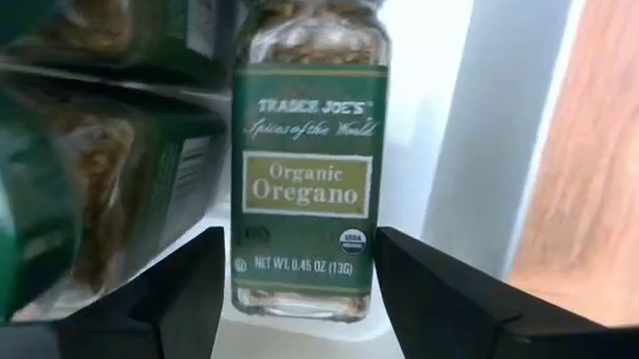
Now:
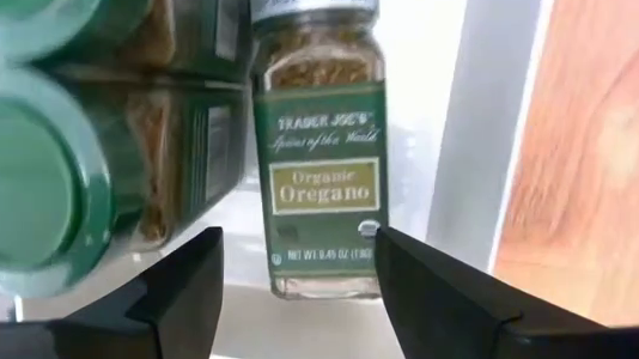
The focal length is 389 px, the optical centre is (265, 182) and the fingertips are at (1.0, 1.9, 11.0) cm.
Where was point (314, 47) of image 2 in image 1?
[309, 18]
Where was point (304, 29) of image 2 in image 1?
out of view
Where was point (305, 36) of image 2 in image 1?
[300, 4]
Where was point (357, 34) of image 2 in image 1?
[361, 10]
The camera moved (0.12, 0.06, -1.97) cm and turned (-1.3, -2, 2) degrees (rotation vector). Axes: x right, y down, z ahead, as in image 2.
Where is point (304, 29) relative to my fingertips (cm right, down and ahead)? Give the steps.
Same point in image 1: out of view, so can't triangulate
Depth ≈ 11.6 cm
Right of the camera = (x - centre x) × depth / focal length = (304 - 265) × 11.6 / 389 = 1.2 cm
Down from the camera = (y - centre y) × depth / focal length = (29 - 182) × 11.6 / 389 = -4.6 cm
From the fingertips = (right, down, depth) - fingertips = (1.2, -4.6, 11.6) - (1.0, 1.9, 11.0) = (0.2, -6.5, 0.6) cm
Between the fingers? no
